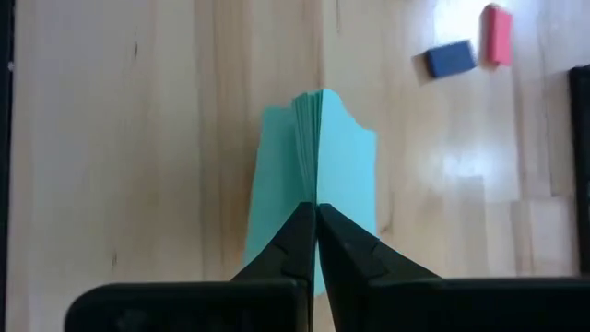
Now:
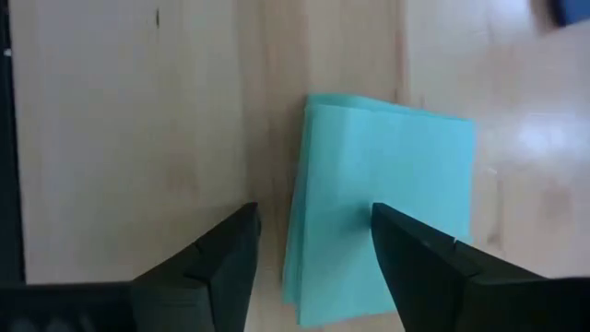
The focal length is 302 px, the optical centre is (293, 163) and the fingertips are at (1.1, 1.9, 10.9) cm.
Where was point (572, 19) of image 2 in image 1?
[439, 73]
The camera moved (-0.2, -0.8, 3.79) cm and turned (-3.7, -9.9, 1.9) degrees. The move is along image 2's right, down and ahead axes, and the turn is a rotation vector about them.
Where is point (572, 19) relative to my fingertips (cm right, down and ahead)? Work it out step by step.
Match in image 1: (439, 73)
Lens distortion: small
Corrected for the turn = (439, 73) rotated by (3.7, 9.9, -1.9) degrees = (511, 34)
Disparity in x = 511 − 572 = -61 px
Pixels from centre = 511 − 293 = 218 px
Depth = (focal length × move right − pixels from centre × move ahead) ÷ disparity = (302 × (-0.2) − 218 × 3.79) ÷ (-61) = (-60.4 − 826.22) ÷ (-61) = -886.62 ÷ (-61) = 14.5 cm
Right of the camera = (x − centre x) × depth ÷ focal length = (572 − 293) × 14.5 ÷ 302 = 13.4 cm
Down from the camera = (y − centre y) × depth ÷ focal length = (19 − 163) × 14.5 ÷ 302 = -6.9 cm
From the fingertips = (right, down, depth) − fingertips = (13.4, -6.9, 14.5) − (1.1, 1.9, 10.9) = (12.3, -8.8, 3.6) cm
If I closed now, would that point be between the fingertips? no
